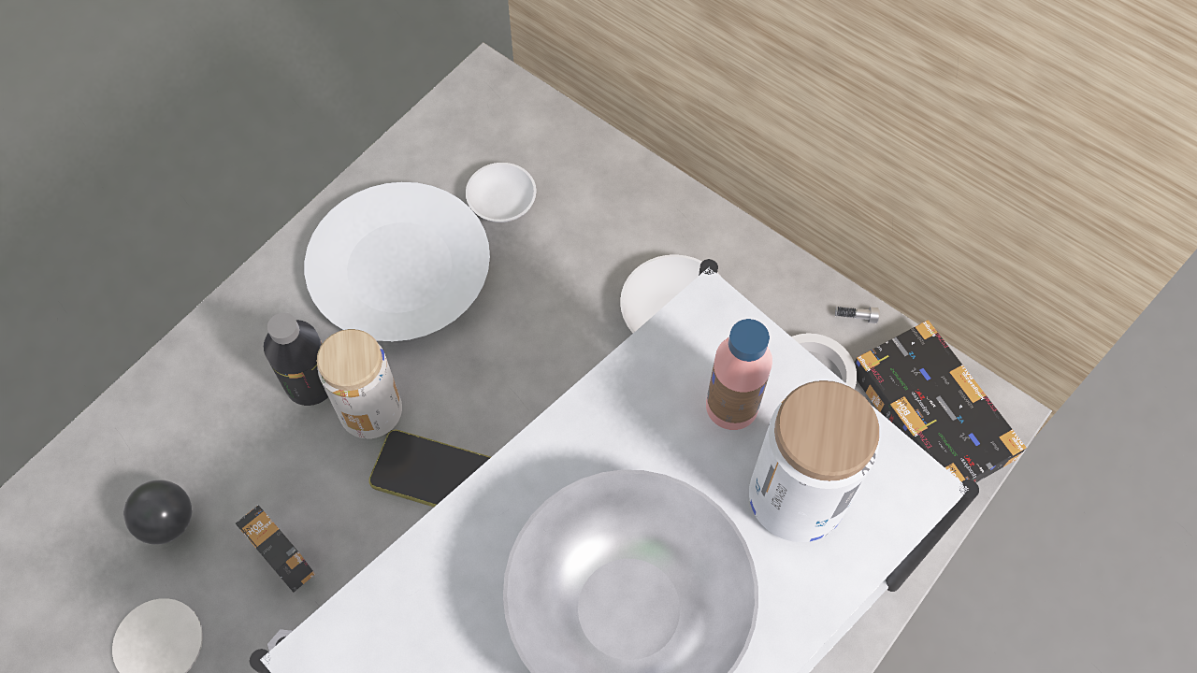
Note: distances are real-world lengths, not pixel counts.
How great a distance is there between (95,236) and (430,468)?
1.474 meters

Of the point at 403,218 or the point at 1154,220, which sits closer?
the point at 1154,220

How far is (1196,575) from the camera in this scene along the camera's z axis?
2136mm

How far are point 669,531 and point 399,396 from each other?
18.43 inches

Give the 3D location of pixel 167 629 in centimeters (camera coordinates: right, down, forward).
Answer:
(-43.8, 29.8, 122.0)

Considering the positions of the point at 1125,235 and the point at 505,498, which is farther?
the point at 1125,235

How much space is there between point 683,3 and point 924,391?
507 millimetres

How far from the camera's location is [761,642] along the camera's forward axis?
932 millimetres

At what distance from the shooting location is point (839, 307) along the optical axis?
54.47 inches

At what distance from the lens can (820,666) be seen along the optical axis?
3.966ft

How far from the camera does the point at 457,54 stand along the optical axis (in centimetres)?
266.9

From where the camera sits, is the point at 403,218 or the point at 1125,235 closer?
the point at 1125,235

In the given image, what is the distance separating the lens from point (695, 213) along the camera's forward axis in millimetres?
1454

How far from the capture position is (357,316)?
4.513 feet

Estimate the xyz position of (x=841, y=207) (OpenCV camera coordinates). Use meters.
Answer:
(0.290, -0.154, 1.436)

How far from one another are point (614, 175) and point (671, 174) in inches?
2.77

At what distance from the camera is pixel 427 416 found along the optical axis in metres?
1.332

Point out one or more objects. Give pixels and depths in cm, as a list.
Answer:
- jar (814, 460): 83.8 cm
- phone (422, 467): 129.6 cm
